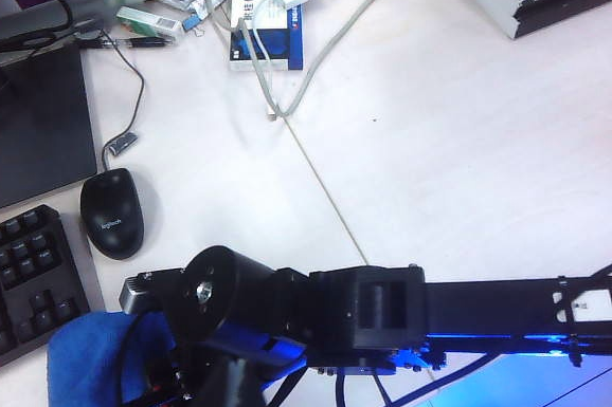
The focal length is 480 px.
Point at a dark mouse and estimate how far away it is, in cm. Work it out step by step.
Pixel: (109, 199)
Opposite edges: (99, 174), (126, 257)
Apparent size = √((126 - 99)² + (257 - 174)²) = 87 px
Physical size ≈ 10.3 cm
Depth = focal length · physical size / apparent size = 480 · 10.3 / 87 = 56.8 cm
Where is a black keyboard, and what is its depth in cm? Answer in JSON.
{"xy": [9, 285], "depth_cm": 48.5}
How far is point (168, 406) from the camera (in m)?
0.352
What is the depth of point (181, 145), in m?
0.596
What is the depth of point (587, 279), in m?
0.257
